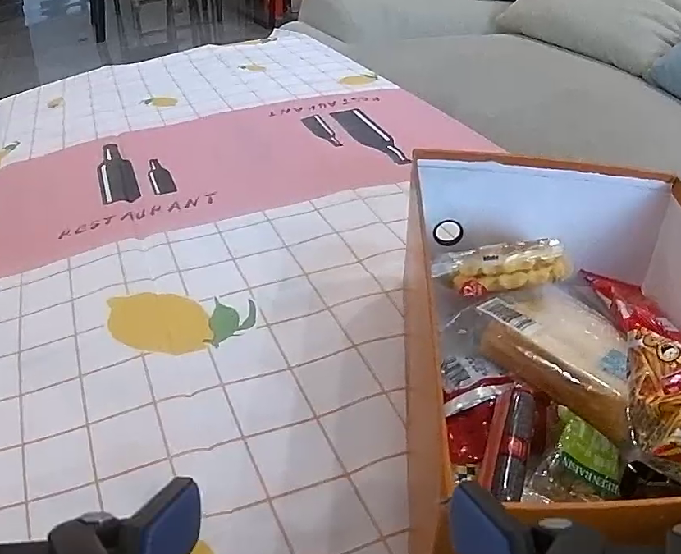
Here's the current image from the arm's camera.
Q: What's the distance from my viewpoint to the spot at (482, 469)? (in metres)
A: approximately 0.299 metres
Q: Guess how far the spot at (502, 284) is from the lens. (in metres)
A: approximately 0.395 metres
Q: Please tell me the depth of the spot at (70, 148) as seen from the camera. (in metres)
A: approximately 0.741 metres
